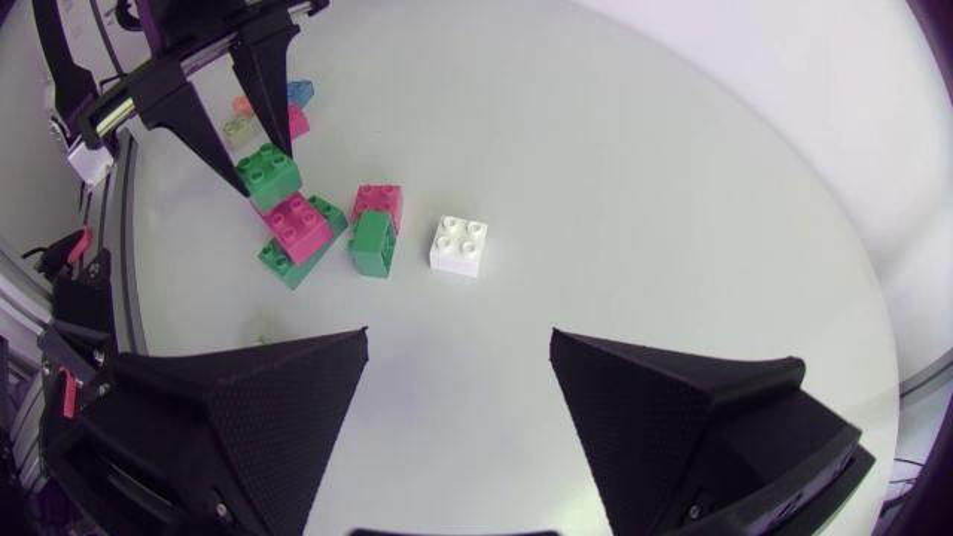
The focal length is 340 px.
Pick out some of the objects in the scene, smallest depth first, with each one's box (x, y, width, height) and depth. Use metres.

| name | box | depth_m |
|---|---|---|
| pink toy brick | [262, 192, 72, 73] | 0.190 |
| white toy brick | [429, 216, 59, 61] | 0.213 |
| pink toy brick | [351, 185, 51, 49] | 0.230 |
| light green toy brick | [222, 115, 40, 35] | 0.277 |
| pink toy brick | [287, 104, 23, 36] | 0.286 |
| blue toy brick | [287, 80, 27, 30] | 0.311 |

